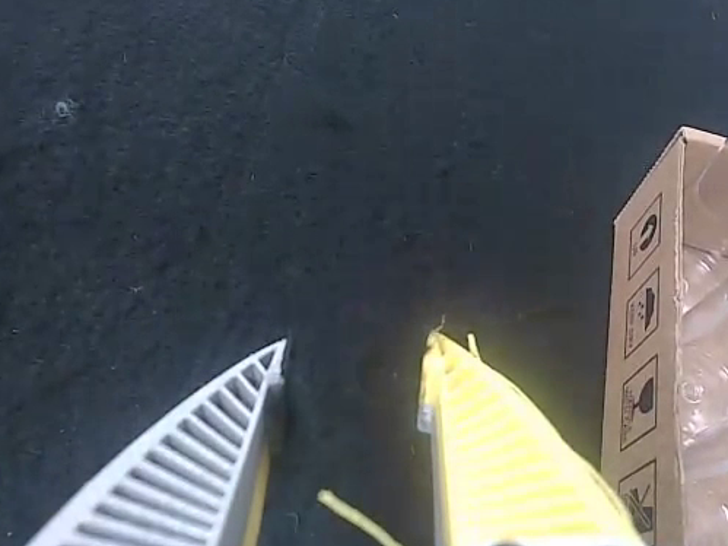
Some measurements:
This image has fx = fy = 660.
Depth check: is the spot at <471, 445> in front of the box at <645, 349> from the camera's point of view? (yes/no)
yes

